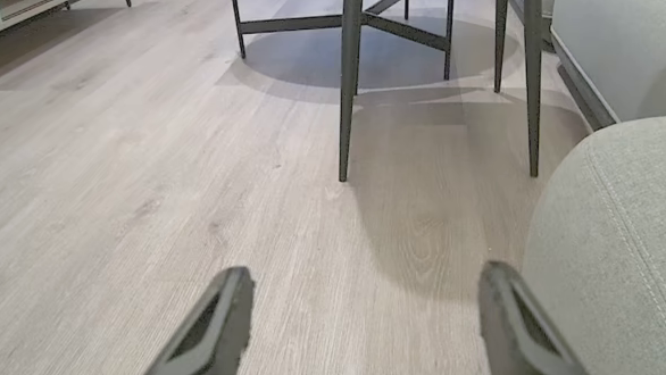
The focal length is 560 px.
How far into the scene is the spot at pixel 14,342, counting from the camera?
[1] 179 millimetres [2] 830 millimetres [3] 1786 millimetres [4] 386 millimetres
2
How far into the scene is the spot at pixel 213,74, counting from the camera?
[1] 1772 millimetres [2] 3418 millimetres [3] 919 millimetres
1
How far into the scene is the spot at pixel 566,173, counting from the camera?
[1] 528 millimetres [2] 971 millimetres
1
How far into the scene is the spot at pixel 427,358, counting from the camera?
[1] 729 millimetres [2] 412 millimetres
1
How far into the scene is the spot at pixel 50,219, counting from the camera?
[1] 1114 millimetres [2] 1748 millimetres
1
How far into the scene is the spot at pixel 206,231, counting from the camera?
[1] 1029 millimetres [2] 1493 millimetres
1
